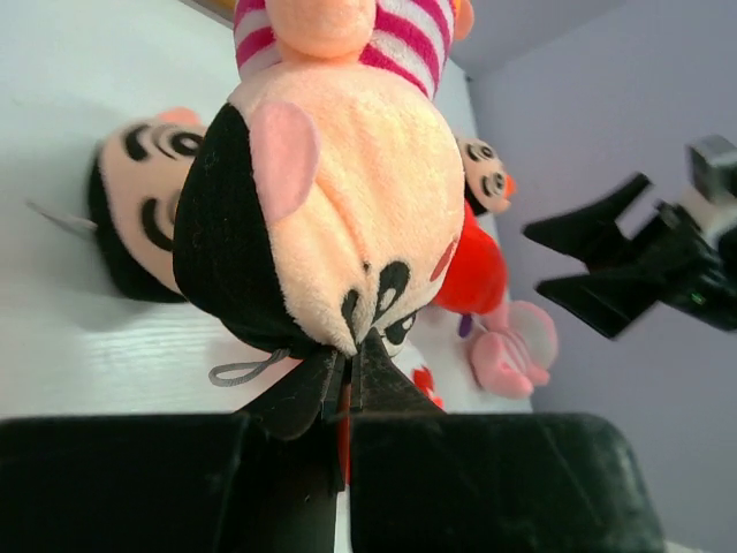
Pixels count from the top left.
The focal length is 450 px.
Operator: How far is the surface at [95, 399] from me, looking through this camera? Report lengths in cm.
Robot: The camera is 25.4cm from the surface at [95, 399].
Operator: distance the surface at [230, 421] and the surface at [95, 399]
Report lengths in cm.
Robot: Estimated: 26.9cm.
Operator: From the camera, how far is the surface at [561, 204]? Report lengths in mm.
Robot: That's 823mm.
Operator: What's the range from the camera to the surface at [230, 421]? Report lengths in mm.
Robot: Approximately 35mm.
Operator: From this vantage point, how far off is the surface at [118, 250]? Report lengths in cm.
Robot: Around 24.8cm.
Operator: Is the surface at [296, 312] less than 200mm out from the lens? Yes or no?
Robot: yes
